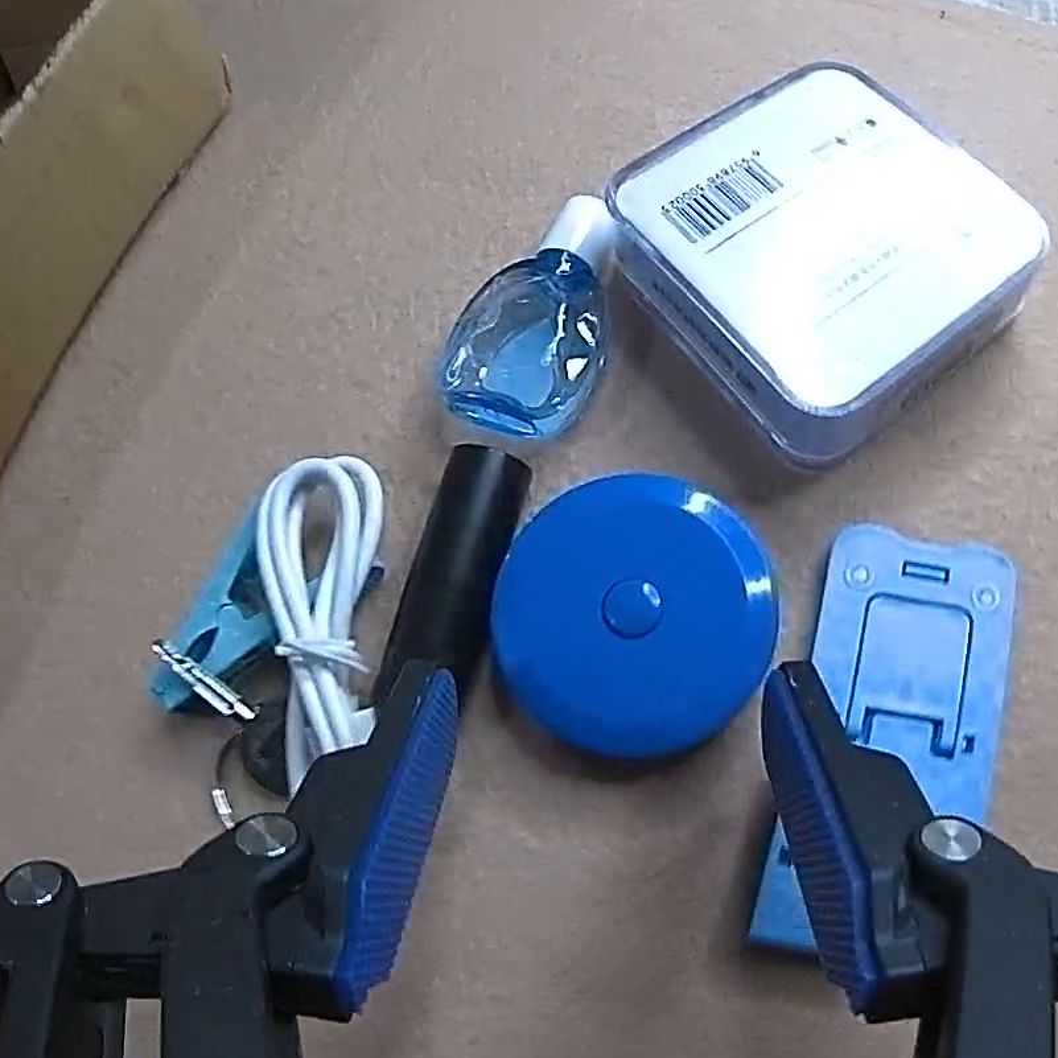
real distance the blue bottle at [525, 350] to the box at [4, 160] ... 6 inches
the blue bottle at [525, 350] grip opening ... 1 inch
